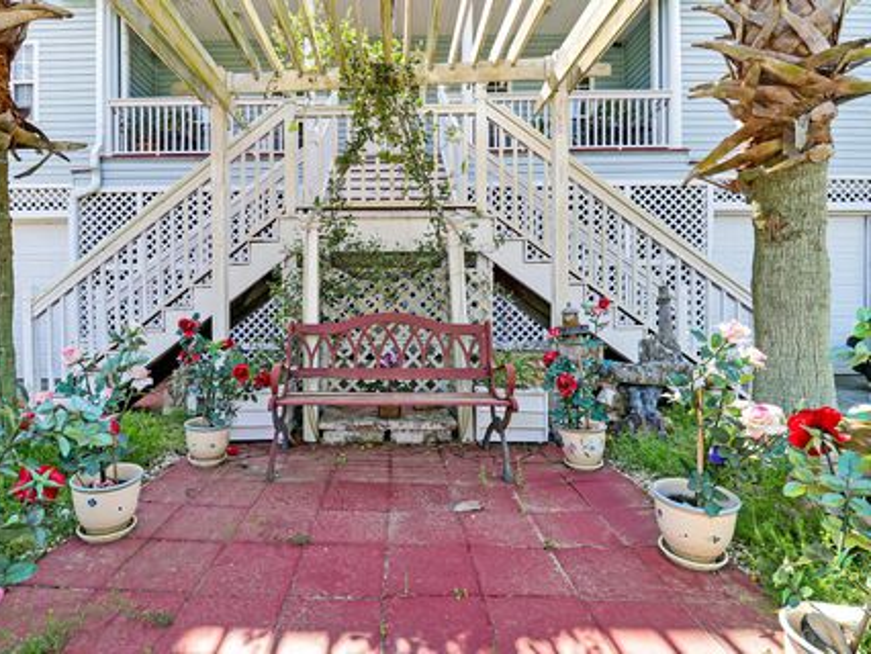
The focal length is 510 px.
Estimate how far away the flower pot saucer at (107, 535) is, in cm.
235.0
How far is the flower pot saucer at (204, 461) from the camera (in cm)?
338.1
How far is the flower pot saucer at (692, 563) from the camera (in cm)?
211.8
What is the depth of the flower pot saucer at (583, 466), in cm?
329.5
